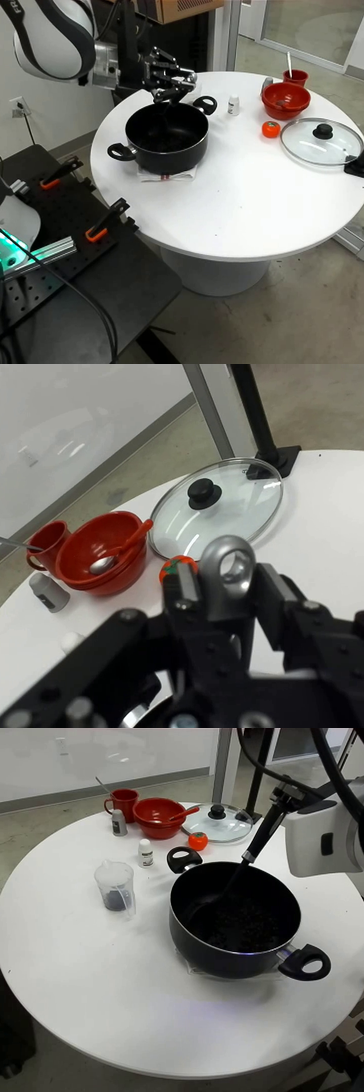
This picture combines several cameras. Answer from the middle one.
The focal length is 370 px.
<question>Which has the lower depth value, point (149,501) or point (101,638)?
A. point (101,638)
B. point (149,501)</question>
<answer>A.</answer>
<question>Could you check which is nearer to the camera, point (345,393) or point (359,563)?
A. point (359,563)
B. point (345,393)</question>
<answer>A.</answer>
<question>how far past point (257,500) is point (57,382), depth-wise
A. 49.2 cm
B. 93.5 cm
C. 177.8 cm
D. 337.9 cm</question>
<answer>C.</answer>
<question>What's the camera depth reading for point (52,430)?
A. 174.4 cm
B. 252.8 cm</question>
<answer>B.</answer>
<question>Find the real distance, not the image one, between point (57,382) and point (149,501).
A. 138.4 cm
B. 63.4 cm
C. 93.7 cm
D. 204.6 cm</question>
<answer>D.</answer>
<question>Between point (257,500) and point (52,430), how far is it?
A. 379.1 cm
B. 226.3 cm
C. 1063.5 cm
D. 634.9 cm</question>
<answer>B.</answer>
